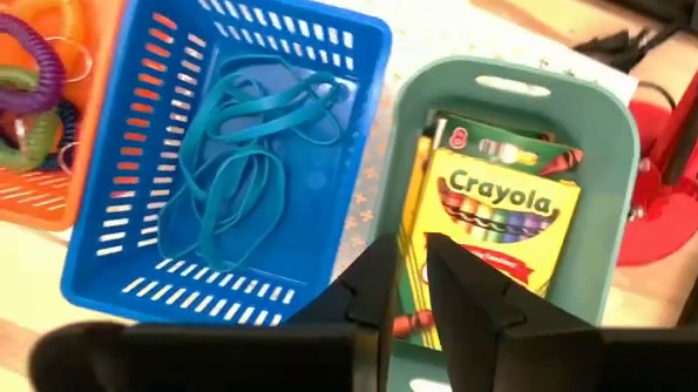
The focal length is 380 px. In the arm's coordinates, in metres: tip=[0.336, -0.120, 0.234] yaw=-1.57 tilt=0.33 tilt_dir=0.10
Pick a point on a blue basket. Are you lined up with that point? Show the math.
Blue basket: pixel (191, 27)
Going straight down, the gripper lands at: (401, 209)
Gap right in the picture ≈ -0.141 m
Gap up in the picture ≈ 0.119 m
Picture right, in the arm's axes = (cos(yaw), sin(yaw)) = (cos(-1.57), sin(-1.57)) = (0.001, -1.000)
Picture up, in the arm's axes = (-sin(yaw), cos(yaw)) = (1.000, 0.001)
Move = gap right × picture right + gap up × picture up = -0.141 × (0.001, -1.000) + 0.119 × (1.000, 0.001) = (0.119, 0.141) m
New position = tip + move = (0.336, -0.120) + (0.119, 0.141) = (0.455, 0.021) m
Length of the move = √(0.119² + 0.141²) = 0.185 m
Lined up (within 0.02 m)? 0.185 ≥ 0.02, so no
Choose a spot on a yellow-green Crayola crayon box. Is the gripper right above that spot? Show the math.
Yellow-green Crayola crayon box: pixel (501, 209)
Going straight down, the gripper lands at: (401, 209)
Gap right in the picture ≈ 0.057 m
Gap up in the picture ≈ 0.000 m
Picture right, in the arm's axes = (cos(yaw), sin(yaw)) = (cos(-1.57), sin(-1.57)) = (0.001, -1.000)
Picture up, in the arm's axes = (-sin(yaw), cos(yaw)) = (1.000, 0.001)
Move = gap right × picture right + gap up × picture up = 0.057 × (0.001, -1.000) + 0.000 × (1.000, 0.001) = (0.000, -0.057) m
New position = tip + move = (0.336, -0.120) + (0.000, -0.057) = (0.336, -0.177) m
Length of the move = √(0.000² + (-0.057)²) = 0.057 m
Lined up (within 0.02 m)? 0.057 ≥ 0.02, so no
